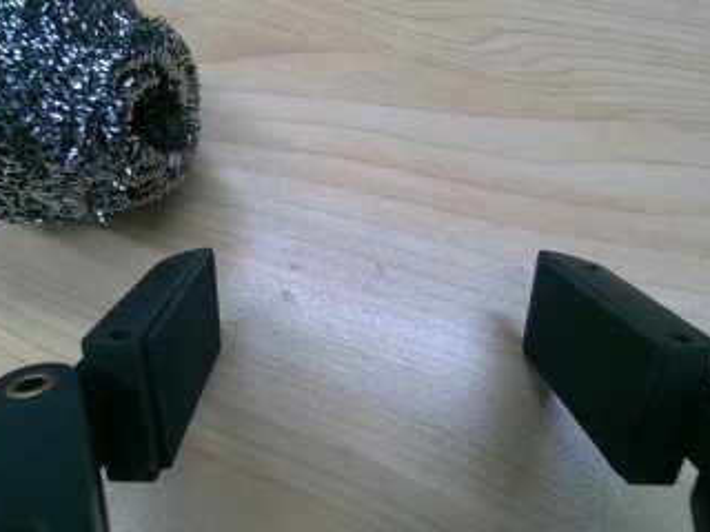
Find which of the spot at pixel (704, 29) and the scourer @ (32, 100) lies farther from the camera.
the spot at pixel (704, 29)
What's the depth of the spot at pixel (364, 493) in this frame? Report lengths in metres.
0.092 m
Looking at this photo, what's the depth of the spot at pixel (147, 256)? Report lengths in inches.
4.5 in
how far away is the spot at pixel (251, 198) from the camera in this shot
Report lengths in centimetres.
12.3 cm
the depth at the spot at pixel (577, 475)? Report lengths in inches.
3.8 in
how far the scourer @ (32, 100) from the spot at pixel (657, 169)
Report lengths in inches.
5.8 in
